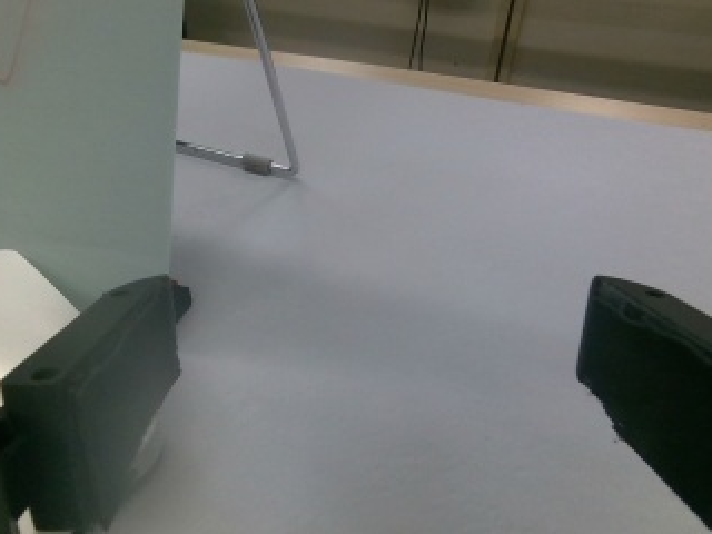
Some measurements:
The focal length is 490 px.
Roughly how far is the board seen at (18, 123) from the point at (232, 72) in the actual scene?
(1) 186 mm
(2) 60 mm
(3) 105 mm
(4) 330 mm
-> 4
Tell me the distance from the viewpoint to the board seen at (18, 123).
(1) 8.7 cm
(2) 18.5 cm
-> 2
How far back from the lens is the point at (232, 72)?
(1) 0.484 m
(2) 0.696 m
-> 1
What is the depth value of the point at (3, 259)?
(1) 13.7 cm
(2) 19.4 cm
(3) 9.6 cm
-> 2
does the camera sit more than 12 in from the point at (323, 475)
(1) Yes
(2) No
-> 2
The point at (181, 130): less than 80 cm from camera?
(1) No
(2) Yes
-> 2
